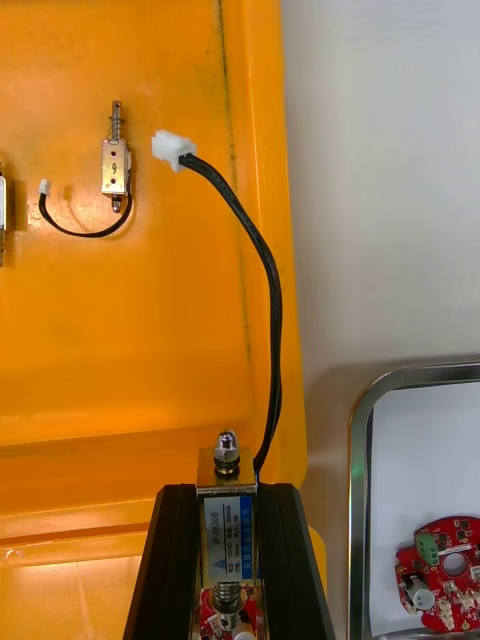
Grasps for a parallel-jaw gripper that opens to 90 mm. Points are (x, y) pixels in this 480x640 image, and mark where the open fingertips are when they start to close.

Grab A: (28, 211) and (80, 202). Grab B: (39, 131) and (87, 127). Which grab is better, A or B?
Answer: A

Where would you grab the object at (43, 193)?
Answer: [[30, 209], [77, 205]]

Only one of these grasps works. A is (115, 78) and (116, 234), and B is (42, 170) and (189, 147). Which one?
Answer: A

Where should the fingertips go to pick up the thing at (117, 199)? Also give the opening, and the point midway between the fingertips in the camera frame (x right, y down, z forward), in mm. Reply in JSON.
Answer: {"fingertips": [[88, 168], [151, 172]], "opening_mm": 37, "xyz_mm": [-65, -83, 232]}

